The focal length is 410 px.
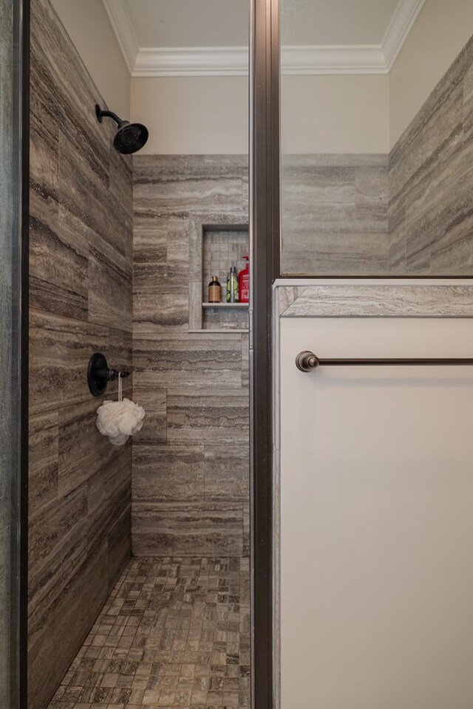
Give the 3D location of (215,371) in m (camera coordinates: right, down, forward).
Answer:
(-0.12, 0.09, 2.27)

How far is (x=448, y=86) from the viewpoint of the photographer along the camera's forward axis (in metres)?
0.99

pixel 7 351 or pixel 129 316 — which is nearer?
pixel 7 351

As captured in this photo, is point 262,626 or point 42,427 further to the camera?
point 42,427

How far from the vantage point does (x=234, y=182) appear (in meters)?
2.23

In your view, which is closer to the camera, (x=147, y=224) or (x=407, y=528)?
(x=407, y=528)

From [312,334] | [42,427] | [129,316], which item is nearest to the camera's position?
[312,334]

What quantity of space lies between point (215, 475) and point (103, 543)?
0.68 metres

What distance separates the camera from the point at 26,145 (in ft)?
3.33

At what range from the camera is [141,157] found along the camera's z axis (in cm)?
225

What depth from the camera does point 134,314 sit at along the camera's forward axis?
2.26m

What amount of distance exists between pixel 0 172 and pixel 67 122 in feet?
2.13

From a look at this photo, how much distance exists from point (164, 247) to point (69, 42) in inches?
38.0

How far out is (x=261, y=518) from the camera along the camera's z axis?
3.05 ft

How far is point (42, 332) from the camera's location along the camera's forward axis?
1282 millimetres

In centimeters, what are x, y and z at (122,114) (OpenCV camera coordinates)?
(-59, -125, 213)

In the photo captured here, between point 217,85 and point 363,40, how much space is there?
1582 millimetres

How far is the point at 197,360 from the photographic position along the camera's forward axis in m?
2.27

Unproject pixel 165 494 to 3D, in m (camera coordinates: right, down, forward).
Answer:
(-0.39, 0.77, 2.25)

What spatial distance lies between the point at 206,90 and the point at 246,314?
4.17 feet

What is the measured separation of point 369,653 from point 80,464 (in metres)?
1.14

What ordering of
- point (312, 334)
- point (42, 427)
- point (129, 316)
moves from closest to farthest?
point (312, 334) < point (42, 427) < point (129, 316)

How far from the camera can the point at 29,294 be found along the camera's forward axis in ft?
4.00
